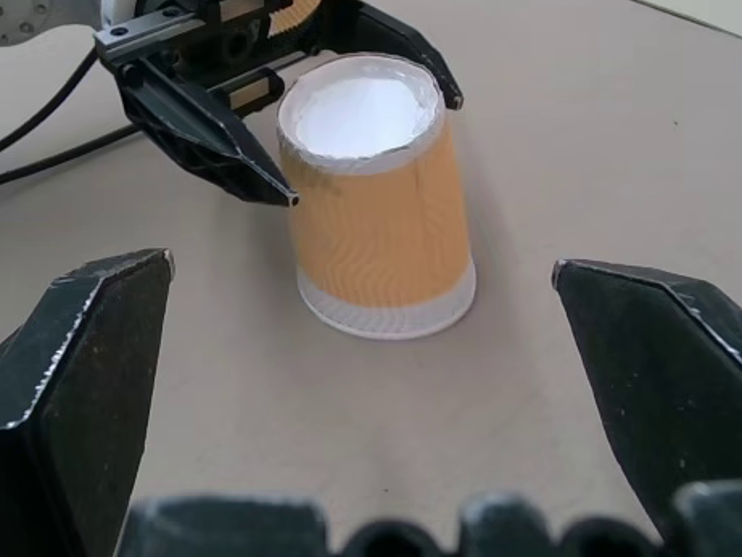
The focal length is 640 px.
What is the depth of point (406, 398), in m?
0.221
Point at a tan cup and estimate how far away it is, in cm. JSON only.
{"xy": [367, 150], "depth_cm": 19.4}
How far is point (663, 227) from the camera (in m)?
0.255
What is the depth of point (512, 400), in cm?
21.4
